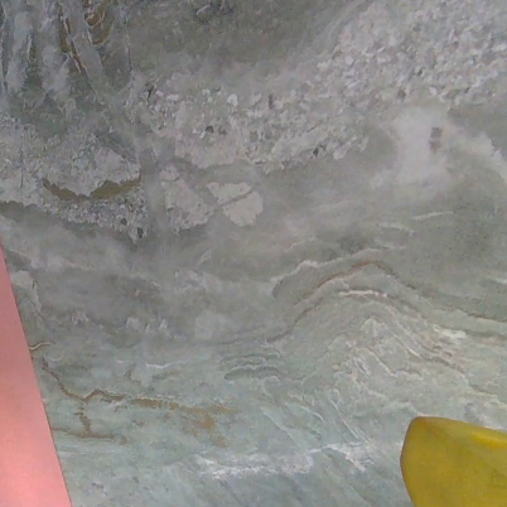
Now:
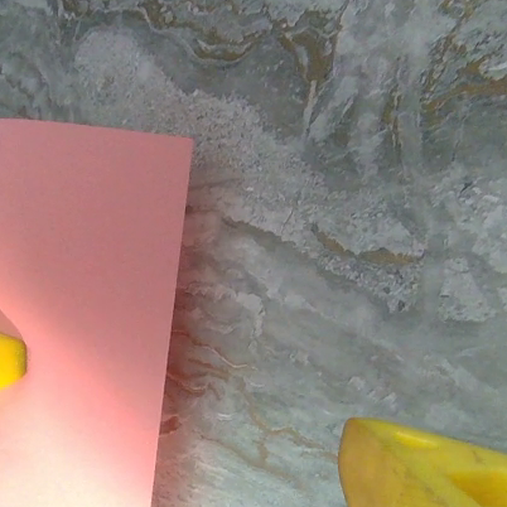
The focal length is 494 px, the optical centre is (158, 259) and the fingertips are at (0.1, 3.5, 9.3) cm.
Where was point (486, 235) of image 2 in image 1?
[181, 135]
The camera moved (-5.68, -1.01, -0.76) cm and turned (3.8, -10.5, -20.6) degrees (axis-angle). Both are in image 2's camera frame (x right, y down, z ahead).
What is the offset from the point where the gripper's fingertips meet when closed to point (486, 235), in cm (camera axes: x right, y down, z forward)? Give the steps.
Same point in image 1: (181, 135)
Lens distortion: small
With the camera's turn undone = (181, 135) rotated by (-3.8, 10.5, 20.6) degrees = (308, 198)
Disparity in x = 308 - 486 = -178 px
Pixels from centre = 308 - 158 = 150 px
Depth = (focal length * move right - pixels from centre * move ahead) / disparity = (494 * (-5.68) - 150 * (-0.76)) / (-178) = (-2805.92 - (-114)) / (-178) = -2691.92 / (-178) = 15.1 cm
Right of the camera = (x - centre x) * depth / focal length = (486 - 158) * 15.1 / 494 = 10.0 cm
Down from the camera = (y - centre y) * depth / focal length = (235 - 259) * 15.1 / 494 = -0.7 cm
From the fingertips = (right, down, depth) - fingertips = (10.0, -0.7, 15.1) - (0.1, 3.5, 9.3) = (9.9, -4.2, 5.8) cm
Would the fingertips close on that exact spot? no
